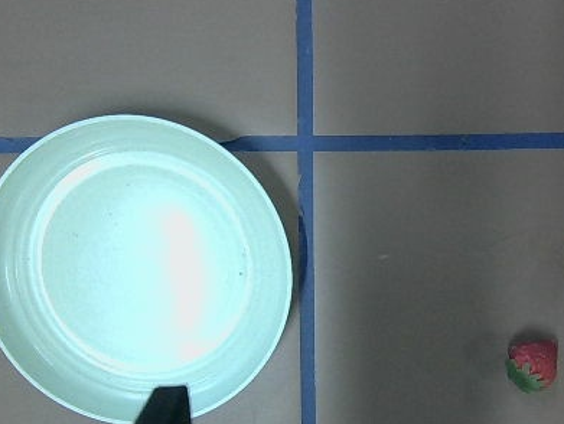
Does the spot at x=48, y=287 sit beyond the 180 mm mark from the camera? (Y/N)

Y

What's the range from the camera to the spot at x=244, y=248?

I'd estimate 431 mm.

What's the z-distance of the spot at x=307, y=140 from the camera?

Somewhere near 425 mm.

